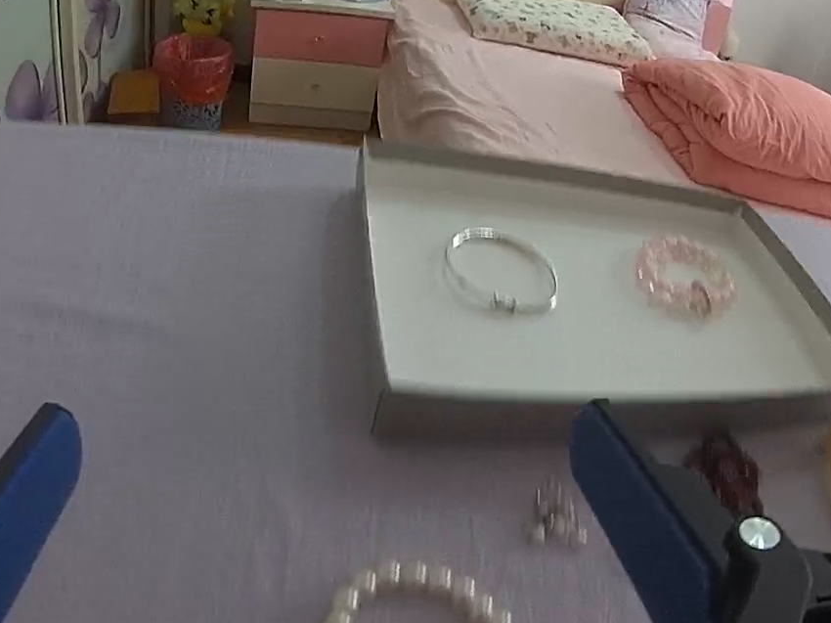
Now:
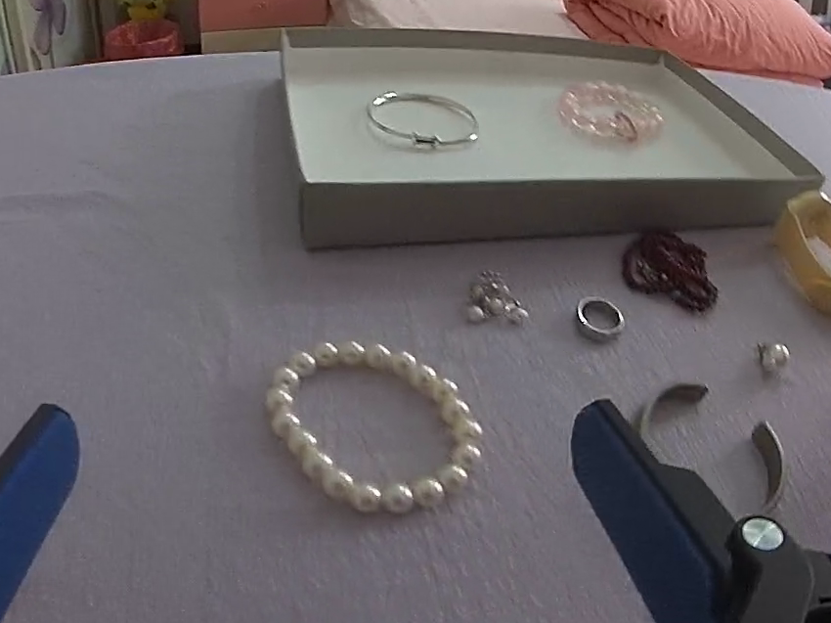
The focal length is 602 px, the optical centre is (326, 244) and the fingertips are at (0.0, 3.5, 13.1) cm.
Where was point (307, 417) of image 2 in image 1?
out of view
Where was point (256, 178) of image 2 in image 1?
[324, 327]
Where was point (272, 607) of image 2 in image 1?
out of view
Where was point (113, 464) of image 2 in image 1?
out of view
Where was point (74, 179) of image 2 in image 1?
[126, 297]
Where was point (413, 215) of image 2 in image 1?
[492, 424]
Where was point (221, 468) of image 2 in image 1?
out of view
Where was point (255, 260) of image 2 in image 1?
[319, 440]
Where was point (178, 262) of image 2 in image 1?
[237, 436]
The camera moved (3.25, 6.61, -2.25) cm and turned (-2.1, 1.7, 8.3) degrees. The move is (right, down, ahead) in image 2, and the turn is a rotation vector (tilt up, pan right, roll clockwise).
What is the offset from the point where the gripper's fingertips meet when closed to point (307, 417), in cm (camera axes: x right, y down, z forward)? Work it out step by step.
Match in image 1: out of view, so can't triangulate
Estimated depth ≈ 19.9 cm
Right of the camera ≈ -0.7 cm
Down from the camera ≈ 5.9 cm
From the fingertips = (right, down, depth) − fingertips = (-0.7, 5.9, 19.9) − (0.0, 3.5, 13.1) = (-0.7, 2.4, 6.8) cm
Is that point where the fingertips would close? no
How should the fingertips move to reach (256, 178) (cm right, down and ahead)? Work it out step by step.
Match in image 1: (324, 327)
Lens distortion: small
Corrected for the turn = (324, 327) rotated by (2.1, -1.7, -8.3) degrees = (317, 305)
Parallax in y = 305 − 178 = 127 px
Pixels from centre = 305 − 244 = 61 px
Depth = (focal length × move down − pixels from centre × move ahead) / parallax = (602 × 6.61 − 61 × (-2.25)) / 127 = (3979.22 − (-137.25)) / 127 = 4116.47 / 127 = 32.4 cm
Right of the camera = (x − centre x) × depth / focal length = (256 − 326) × 32.4 / 602 = -3.8 cm
Down from the camera = (y − centre y) × depth / focal length = (178 − 244) × 32.4 / 602 = -3.6 cm
From the fingertips = (right, down, depth) − fingertips = (-3.8, -3.6, 32.4) − (0.0, 3.5, 13.1) = (-3.8, -7.1, 19.3) cm
Is that point where the fingertips would close? no
